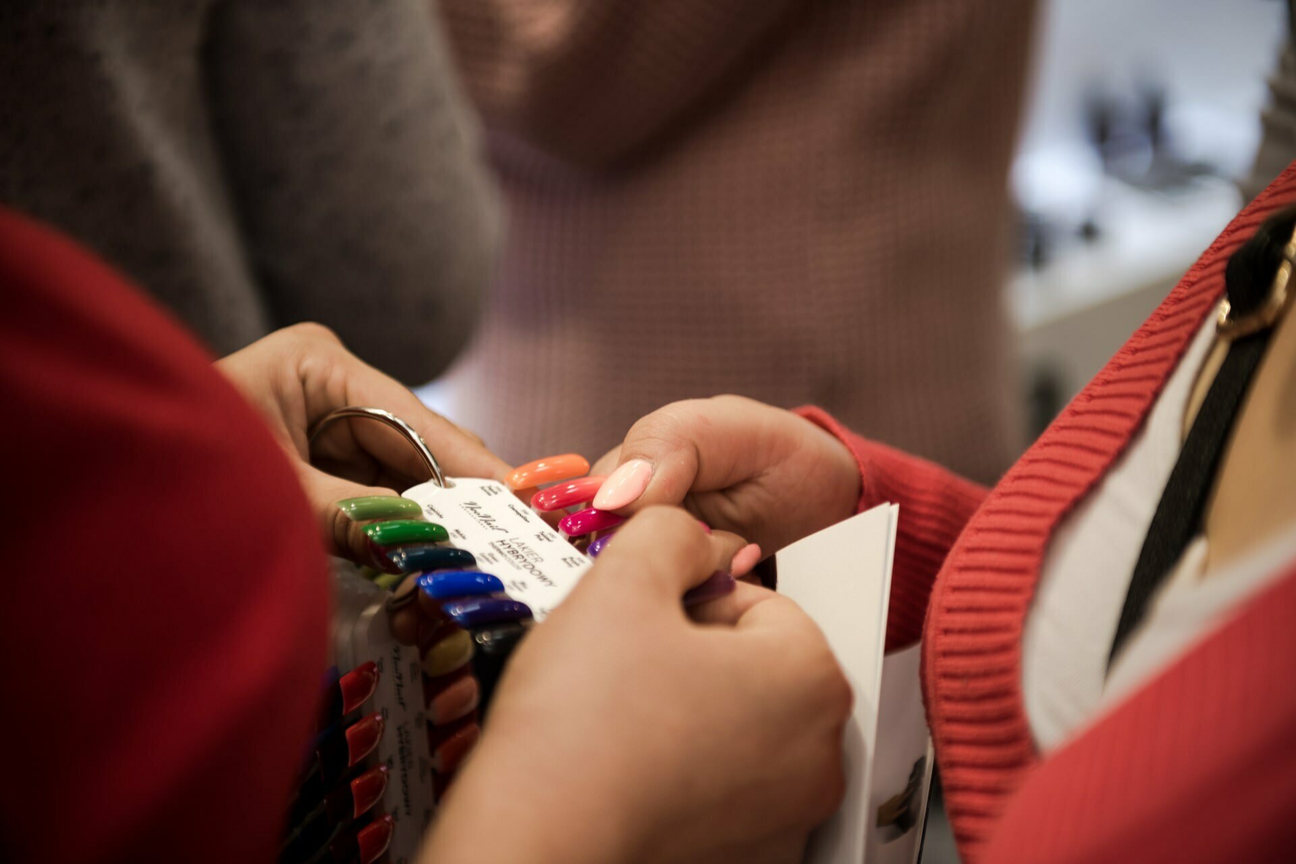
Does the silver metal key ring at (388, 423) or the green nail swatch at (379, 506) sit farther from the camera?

silver metal key ring

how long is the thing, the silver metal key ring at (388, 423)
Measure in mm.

51

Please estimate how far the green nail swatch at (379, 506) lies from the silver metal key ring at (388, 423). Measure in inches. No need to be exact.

3

